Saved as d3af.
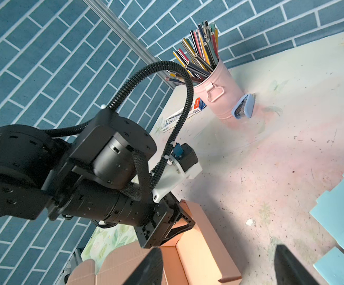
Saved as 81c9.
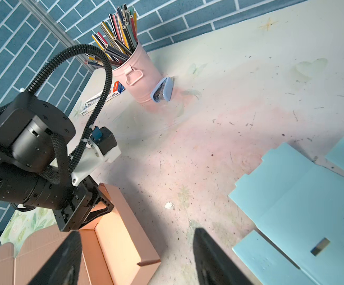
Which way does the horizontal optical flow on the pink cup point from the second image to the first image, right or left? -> right
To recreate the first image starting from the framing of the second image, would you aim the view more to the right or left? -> left
